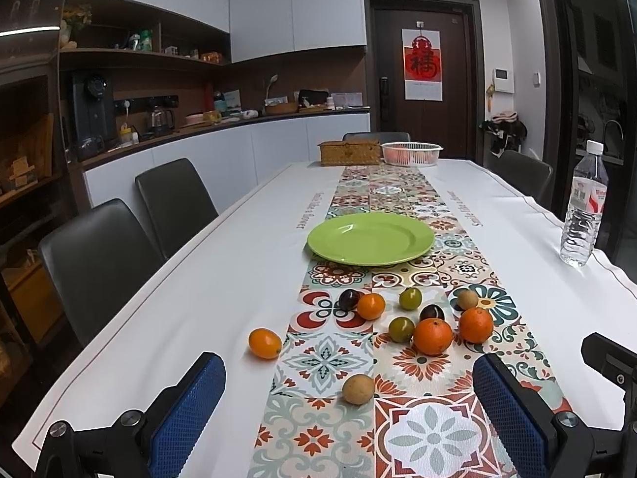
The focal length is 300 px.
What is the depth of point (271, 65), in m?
2.00
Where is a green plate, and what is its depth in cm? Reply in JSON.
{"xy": [367, 238], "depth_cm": 54.9}
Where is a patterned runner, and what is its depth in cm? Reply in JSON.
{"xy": [408, 477], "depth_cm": 18.5}
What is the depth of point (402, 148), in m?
1.17
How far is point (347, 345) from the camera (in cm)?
32.0
